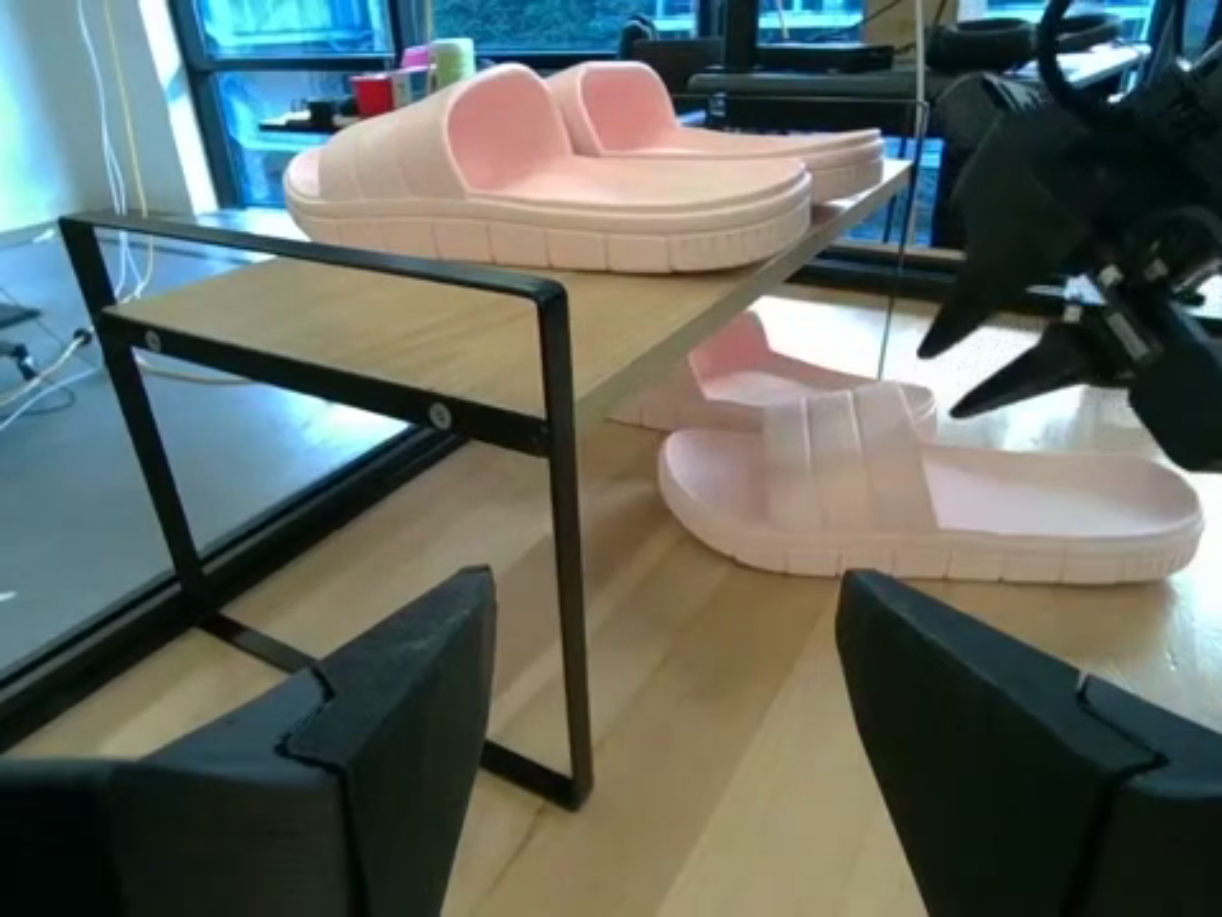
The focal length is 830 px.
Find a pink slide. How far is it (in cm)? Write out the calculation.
Position in the image: (925, 497)
Opposite edges: (657, 472), (1191, 491)
Apparent size = sqrt((1191 - 657)**2 + (491 - 472)**2) = 534 px
Actual size ~ 25.5 cm
Depth = focal length * actual size / apparent size = 830 * 25.5 / 534 = 39.6 cm
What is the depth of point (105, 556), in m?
1.898
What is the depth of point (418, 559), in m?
0.398
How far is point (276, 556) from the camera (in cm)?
39.7
